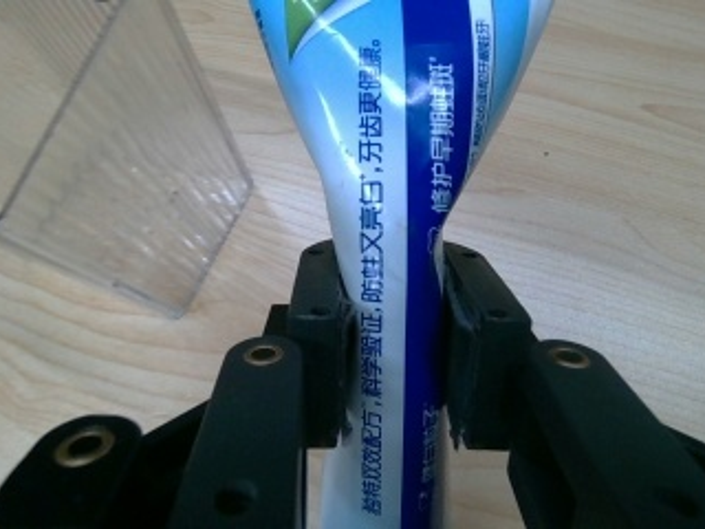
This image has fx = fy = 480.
Given the tube located at (402, 142) and the box located at (104, 155), the farther one from the lens is the box.
The spot at (626, 38) sits twenty-four centimetres from the camera.
The camera is separated from the spot at (47, 232) by thirteen centimetres.
Measured from the camera, the spot at (360, 470) is nine centimetres away.
The actual distance between the box located at (104, 155) and the tube located at (402, 142) is close to ten centimetres.
The distance between the lens and the spot at (351, 122) is seven centimetres.
